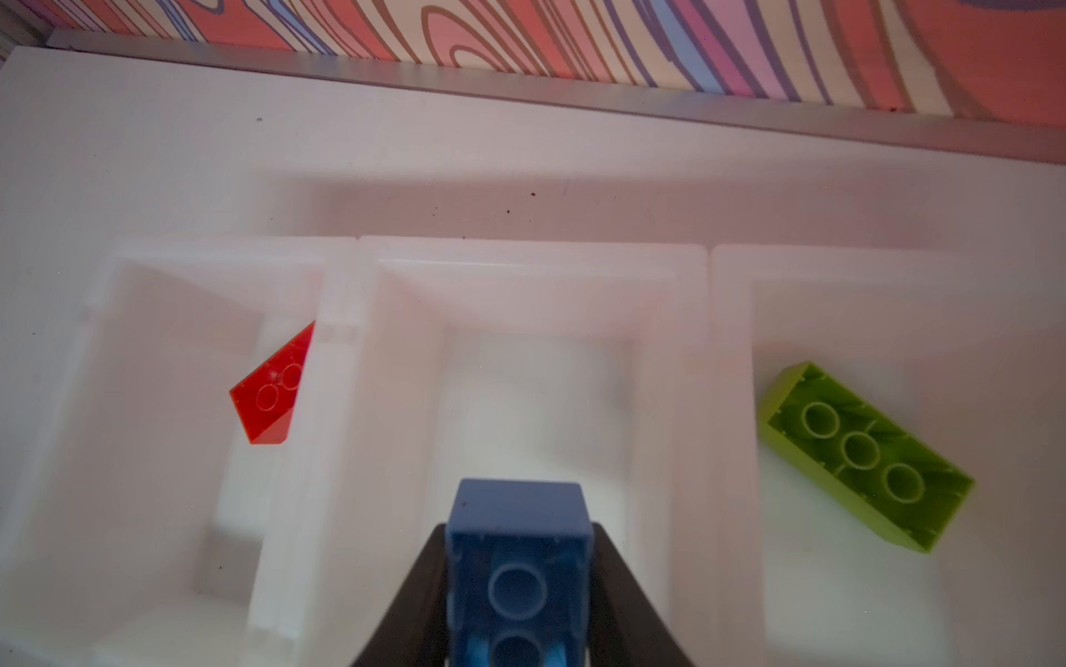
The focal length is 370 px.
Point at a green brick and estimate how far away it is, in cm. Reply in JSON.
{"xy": [897, 484], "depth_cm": 14.0}
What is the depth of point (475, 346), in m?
0.194
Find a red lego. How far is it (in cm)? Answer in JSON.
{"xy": [264, 394], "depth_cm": 19.1}
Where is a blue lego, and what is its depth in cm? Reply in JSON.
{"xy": [538, 617], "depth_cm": 7.7}
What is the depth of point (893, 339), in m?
0.140
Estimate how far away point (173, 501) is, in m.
0.179
